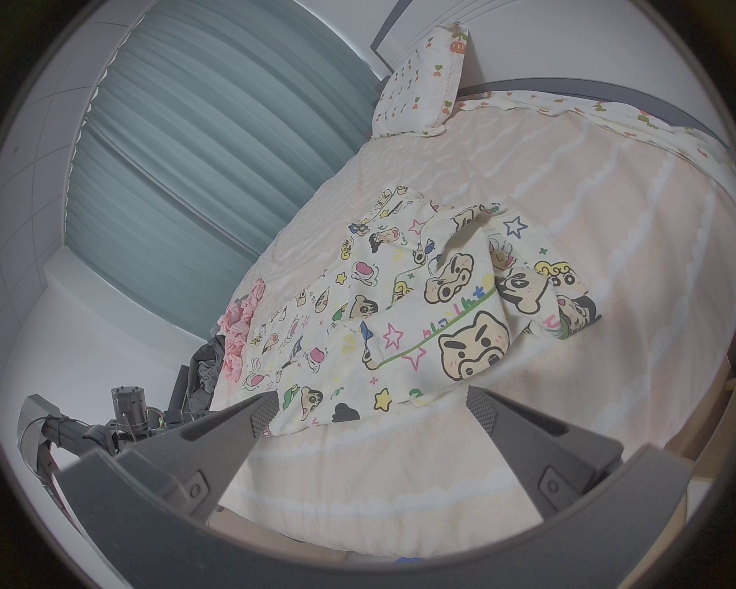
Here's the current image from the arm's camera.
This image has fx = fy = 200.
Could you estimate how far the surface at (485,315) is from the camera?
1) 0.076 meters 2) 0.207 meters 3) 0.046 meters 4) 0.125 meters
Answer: 4
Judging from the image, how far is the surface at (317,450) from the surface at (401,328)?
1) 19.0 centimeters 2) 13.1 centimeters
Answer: 1
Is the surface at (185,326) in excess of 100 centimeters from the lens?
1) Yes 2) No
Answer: 1
